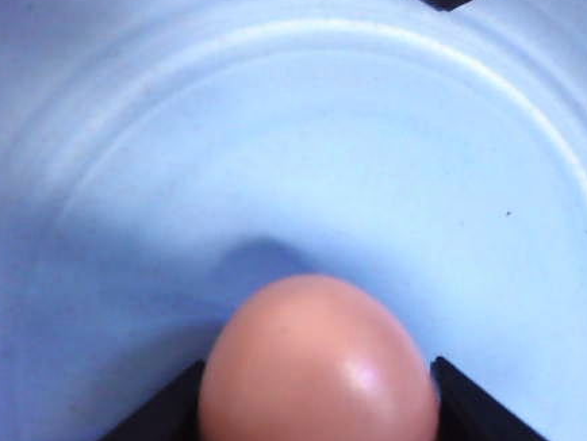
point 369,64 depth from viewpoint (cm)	16.0
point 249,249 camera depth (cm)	15.0
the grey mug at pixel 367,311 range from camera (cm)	not found
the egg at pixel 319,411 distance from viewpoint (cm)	9.8
